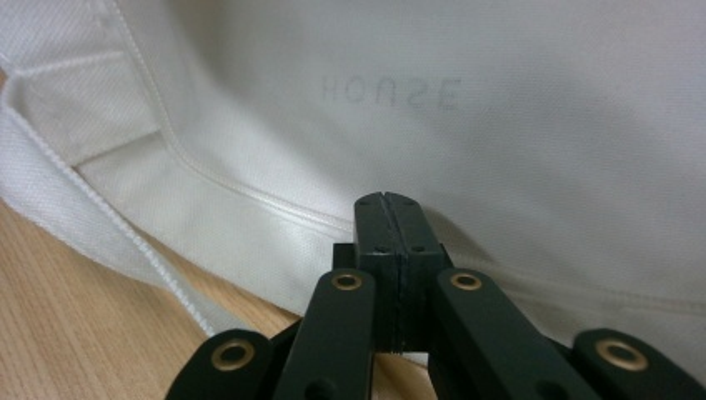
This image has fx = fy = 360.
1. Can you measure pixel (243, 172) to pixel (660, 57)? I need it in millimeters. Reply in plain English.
In the real scene, pixel (243, 172) and pixel (660, 57) are separated by 154 millimeters, point to point.
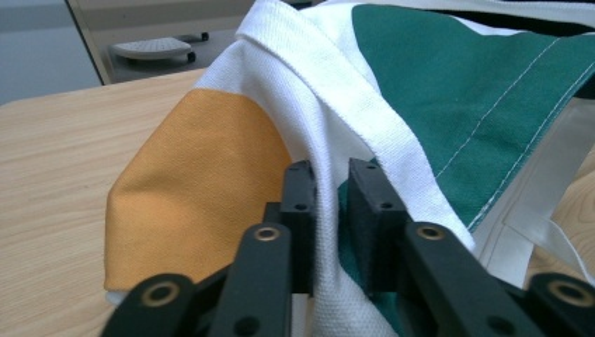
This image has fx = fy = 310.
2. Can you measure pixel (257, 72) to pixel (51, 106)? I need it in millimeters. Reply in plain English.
In the real scene, pixel (257, 72) and pixel (51, 106) are separated by 418 millimeters, point to point.
